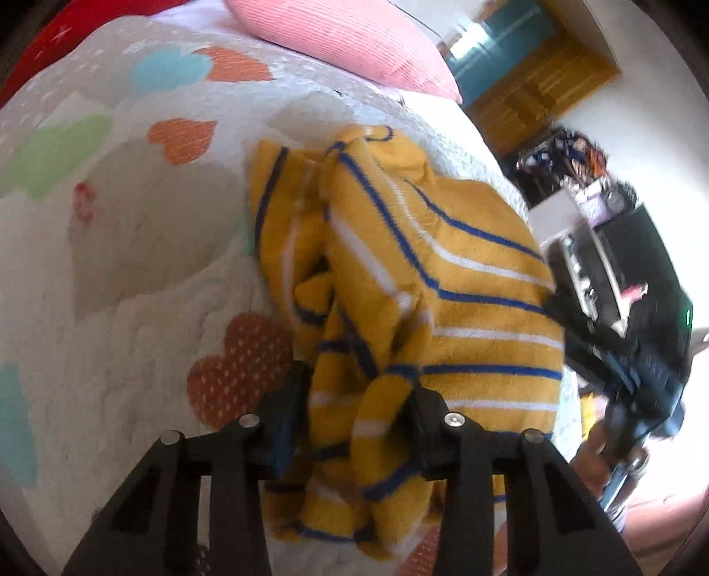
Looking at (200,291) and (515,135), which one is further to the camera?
(515,135)

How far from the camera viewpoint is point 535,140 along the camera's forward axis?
1.67 meters

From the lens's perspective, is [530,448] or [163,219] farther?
[163,219]

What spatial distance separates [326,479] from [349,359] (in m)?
0.05

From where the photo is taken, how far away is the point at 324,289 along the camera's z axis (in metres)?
0.12

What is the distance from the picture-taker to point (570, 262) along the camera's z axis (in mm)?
1198

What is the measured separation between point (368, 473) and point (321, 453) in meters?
0.02

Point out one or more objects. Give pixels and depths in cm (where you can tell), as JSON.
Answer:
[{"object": "small mustard-yellow garment", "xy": [398, 283], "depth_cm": 10.7}, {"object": "pink pillow", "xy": [354, 40]}, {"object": "quilted bed cover", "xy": [133, 275], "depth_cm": 9.8}]

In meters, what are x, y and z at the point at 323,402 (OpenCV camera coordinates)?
(-0.010, 0.040, 0.098)

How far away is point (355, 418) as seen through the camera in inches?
3.74

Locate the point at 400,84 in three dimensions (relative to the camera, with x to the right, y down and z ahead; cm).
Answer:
(8.2, -34.5, 33.9)

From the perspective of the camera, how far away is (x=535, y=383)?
0.394 ft

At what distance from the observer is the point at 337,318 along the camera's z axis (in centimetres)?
11.2

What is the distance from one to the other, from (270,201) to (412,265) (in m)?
0.09

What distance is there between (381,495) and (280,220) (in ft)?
0.45

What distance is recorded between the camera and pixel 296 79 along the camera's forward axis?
9.55 inches

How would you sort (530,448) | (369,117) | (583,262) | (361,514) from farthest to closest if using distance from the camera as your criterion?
(583,262), (369,117), (361,514), (530,448)

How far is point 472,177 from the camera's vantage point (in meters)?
0.40
